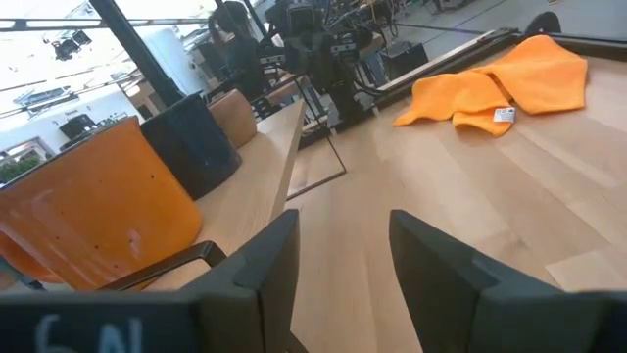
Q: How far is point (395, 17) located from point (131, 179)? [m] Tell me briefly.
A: Taking depth into account, point (395, 17) and point (131, 179) are 5.474 meters apart.
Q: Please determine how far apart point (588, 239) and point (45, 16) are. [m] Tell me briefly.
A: A straight line from point (588, 239) to point (45, 16) would be 4.574 meters long.
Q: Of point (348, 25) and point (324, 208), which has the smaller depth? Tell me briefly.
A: Of point (348, 25) and point (324, 208), the camera is closer to point (324, 208).
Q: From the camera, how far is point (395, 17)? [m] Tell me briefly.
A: The distance from the camera to point (395, 17) is 4.899 meters.
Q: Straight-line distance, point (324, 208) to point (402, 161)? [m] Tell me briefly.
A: The distance from point (324, 208) to point (402, 161) is 0.138 meters.
